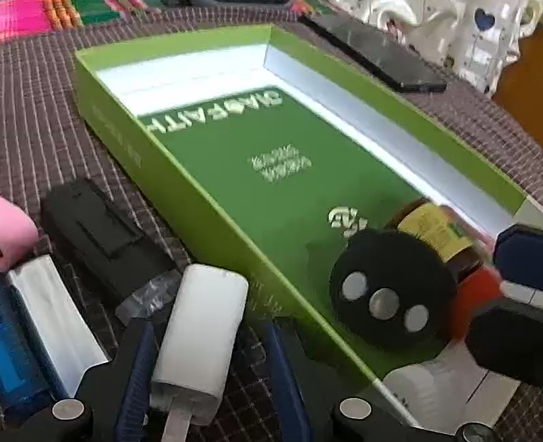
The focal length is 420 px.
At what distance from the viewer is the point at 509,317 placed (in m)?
0.079

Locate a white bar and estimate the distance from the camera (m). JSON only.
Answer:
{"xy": [56, 324], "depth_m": 0.121}

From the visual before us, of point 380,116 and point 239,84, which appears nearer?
point 380,116

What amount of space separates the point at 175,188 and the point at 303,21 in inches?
13.24

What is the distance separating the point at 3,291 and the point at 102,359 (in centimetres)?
4.1

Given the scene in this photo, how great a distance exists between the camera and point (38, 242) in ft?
0.489

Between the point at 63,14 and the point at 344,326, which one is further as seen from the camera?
the point at 63,14

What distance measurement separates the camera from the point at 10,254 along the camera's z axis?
0.420 ft

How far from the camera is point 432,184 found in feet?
0.748

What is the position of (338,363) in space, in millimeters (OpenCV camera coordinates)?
(19, 39, 111)

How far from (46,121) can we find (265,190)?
0.428ft

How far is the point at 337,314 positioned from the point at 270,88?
17.3 cm

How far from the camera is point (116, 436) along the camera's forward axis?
6.8 centimetres

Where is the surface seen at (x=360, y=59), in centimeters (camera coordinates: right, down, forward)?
(8.5, -14.5, 35.3)

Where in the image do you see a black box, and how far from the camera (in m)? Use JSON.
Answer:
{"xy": [107, 247], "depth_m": 0.132}

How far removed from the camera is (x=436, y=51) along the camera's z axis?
2.462 feet

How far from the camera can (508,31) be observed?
733 millimetres

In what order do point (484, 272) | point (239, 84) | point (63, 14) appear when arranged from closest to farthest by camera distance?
point (484, 272) → point (239, 84) → point (63, 14)

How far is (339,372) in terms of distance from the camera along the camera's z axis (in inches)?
4.34

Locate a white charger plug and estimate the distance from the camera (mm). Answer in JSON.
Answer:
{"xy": [198, 338], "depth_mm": 108}
